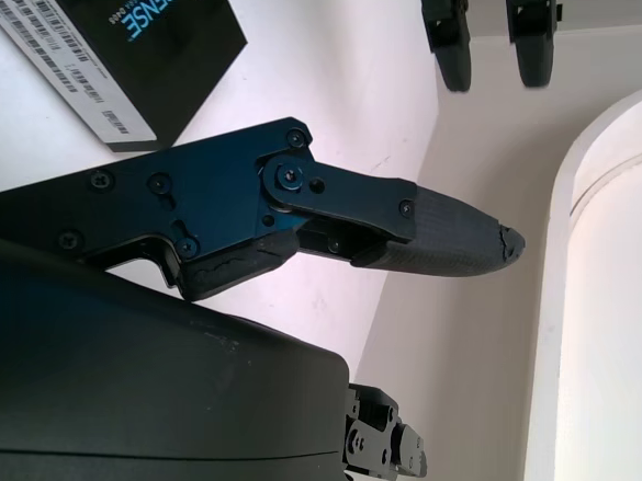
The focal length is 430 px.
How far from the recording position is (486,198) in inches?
46.42

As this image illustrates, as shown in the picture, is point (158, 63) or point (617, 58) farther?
point (617, 58)

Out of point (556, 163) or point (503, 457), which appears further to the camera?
point (556, 163)

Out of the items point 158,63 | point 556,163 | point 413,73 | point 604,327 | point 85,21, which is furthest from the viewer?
point 556,163

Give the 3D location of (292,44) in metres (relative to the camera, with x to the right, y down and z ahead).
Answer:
(-0.025, -0.174, 0.383)

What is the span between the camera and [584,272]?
0.97m

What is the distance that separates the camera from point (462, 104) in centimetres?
134.9

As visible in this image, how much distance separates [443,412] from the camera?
0.87 m

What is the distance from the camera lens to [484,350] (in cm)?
92.1

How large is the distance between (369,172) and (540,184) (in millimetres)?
734

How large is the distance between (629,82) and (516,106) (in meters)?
0.29

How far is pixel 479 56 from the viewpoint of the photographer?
1.43m

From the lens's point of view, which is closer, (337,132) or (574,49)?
(337,132)

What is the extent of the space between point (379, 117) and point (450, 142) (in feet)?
2.45

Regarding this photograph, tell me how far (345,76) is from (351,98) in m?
0.03

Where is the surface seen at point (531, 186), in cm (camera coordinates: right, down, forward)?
(56.2, -14.3, 115.1)

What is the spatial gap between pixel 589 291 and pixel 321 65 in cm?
83.5

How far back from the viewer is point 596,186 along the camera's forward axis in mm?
1057

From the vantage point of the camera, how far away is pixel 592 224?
3.373 feet

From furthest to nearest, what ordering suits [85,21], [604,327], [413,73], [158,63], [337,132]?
[604,327], [413,73], [337,132], [158,63], [85,21]

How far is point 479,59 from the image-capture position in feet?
4.65

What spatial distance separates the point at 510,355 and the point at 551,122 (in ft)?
2.32

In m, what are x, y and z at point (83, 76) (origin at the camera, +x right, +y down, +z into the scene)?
(-0.101, -0.070, 0.184)
